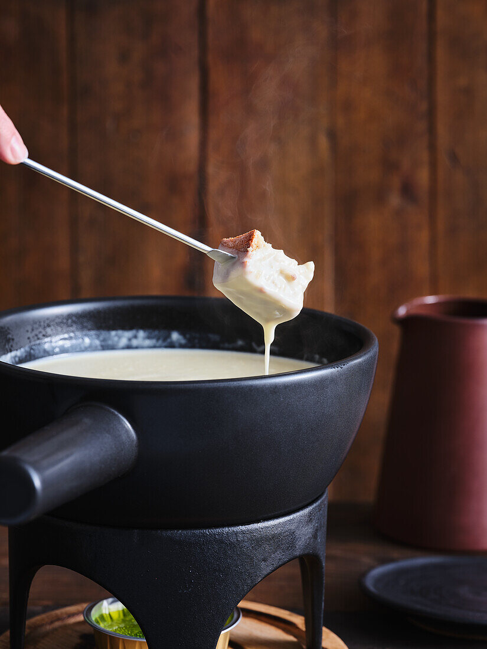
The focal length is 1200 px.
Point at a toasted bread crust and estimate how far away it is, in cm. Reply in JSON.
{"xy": [245, 241], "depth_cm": 69.6}
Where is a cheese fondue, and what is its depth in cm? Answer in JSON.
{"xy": [163, 364], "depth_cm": 77.1}
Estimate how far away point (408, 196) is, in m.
1.082
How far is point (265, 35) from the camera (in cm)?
104.7
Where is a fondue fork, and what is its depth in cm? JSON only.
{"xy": [131, 212], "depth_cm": 68.5}
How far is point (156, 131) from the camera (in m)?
1.064
